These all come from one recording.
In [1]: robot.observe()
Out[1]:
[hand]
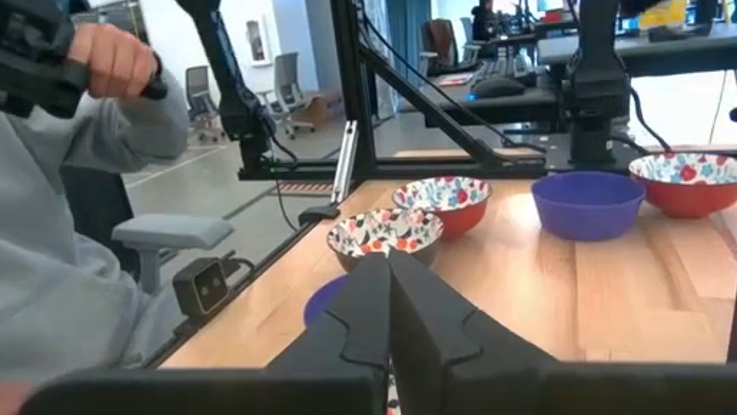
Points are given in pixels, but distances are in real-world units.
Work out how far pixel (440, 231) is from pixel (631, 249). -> Around 206 millimetres
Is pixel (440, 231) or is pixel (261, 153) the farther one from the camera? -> Pixel (261, 153)
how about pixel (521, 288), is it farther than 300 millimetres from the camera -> Yep
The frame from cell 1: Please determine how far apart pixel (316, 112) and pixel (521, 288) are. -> Around 4413 millimetres
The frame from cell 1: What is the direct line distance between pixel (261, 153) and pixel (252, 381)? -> Around 897 millimetres
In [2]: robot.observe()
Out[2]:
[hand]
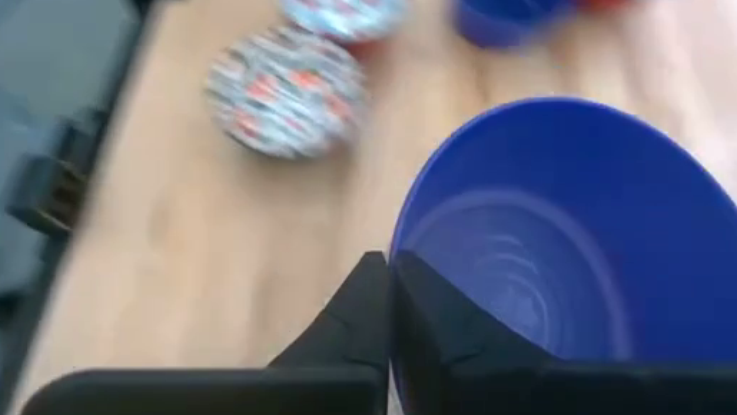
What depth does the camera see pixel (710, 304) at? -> Around 143 millimetres
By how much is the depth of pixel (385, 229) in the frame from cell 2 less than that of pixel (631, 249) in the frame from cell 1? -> 123 millimetres
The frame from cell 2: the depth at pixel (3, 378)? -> Around 306 millimetres
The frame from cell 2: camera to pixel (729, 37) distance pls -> Around 488 millimetres
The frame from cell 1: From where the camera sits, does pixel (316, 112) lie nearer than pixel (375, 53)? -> Nope
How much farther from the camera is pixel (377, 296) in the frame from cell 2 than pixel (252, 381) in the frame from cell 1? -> 45 millimetres
